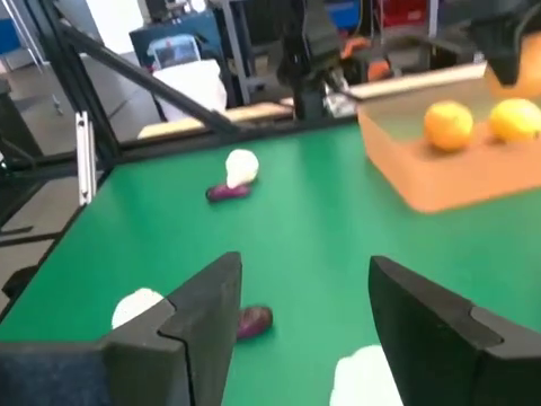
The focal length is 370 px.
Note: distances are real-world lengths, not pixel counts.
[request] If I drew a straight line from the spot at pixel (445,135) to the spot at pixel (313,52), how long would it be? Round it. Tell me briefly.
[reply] 22 cm
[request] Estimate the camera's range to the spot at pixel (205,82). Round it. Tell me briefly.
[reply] About 238 cm.
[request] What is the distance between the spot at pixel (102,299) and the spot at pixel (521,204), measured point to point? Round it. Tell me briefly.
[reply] Roughly 44 cm.
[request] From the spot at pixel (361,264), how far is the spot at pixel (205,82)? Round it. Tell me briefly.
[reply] Estimated: 226 cm.
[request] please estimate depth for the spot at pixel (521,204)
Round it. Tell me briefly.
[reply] Looks like 37 cm.
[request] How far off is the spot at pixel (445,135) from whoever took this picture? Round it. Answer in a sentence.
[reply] It's roughly 46 cm from the lens.
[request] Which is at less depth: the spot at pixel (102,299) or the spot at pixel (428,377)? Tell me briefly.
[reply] Going with the spot at pixel (428,377).
